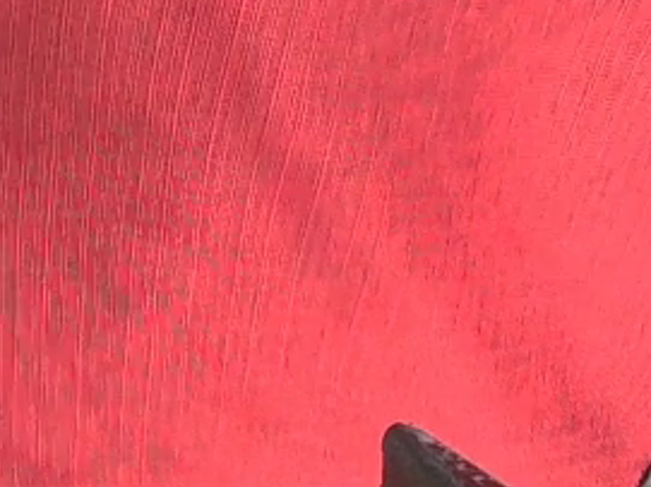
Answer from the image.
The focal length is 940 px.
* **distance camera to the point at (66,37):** 0.186 metres.
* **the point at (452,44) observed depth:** 0.218 metres.
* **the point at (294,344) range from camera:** 0.234 metres.
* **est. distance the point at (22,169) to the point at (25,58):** 0.023 metres.
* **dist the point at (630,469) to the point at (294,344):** 0.132 metres.
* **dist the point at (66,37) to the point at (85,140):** 0.021 metres.
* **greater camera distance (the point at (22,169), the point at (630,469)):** The point at (630,469).
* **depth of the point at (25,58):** 0.184 metres.
